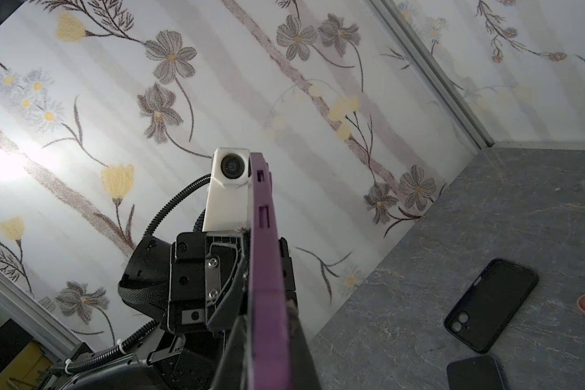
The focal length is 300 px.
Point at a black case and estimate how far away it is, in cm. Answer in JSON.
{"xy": [490, 303], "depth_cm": 48.4}
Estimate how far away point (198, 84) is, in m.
0.698
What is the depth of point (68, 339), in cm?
67.2
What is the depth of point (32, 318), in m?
0.652
